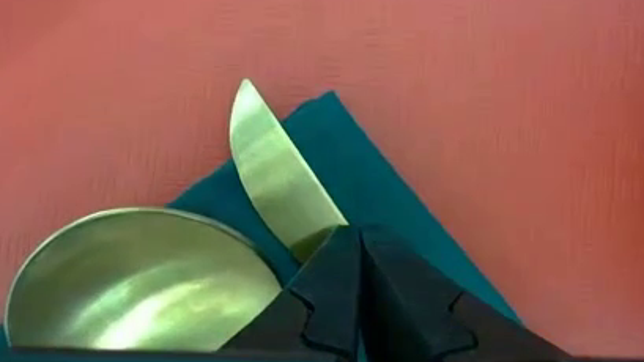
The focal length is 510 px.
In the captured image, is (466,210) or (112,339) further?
(466,210)

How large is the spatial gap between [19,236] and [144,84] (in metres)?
0.044

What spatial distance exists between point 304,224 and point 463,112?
4.8cm

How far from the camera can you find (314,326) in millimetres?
65

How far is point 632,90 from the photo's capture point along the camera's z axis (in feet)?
0.421

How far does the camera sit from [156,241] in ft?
0.302

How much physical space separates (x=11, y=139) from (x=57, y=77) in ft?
0.056

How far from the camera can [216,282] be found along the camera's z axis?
0.316 ft

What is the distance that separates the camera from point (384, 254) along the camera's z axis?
0.296 feet

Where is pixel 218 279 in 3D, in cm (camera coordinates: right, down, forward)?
(-2.0, 1.9, 9.7)

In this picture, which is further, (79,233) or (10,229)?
(10,229)

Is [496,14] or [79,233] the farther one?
[496,14]

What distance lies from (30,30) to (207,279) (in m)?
0.070

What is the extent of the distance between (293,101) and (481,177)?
4.8 centimetres

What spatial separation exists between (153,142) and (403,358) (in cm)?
7.3

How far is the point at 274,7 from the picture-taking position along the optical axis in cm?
11.7

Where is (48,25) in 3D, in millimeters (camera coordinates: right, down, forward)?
(-62, -35, 111)

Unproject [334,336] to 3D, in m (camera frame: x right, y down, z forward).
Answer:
(0.001, 0.019, 0.063)

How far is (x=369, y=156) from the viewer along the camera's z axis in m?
0.112

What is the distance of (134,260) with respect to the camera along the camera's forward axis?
92 millimetres

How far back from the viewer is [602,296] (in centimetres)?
12.6
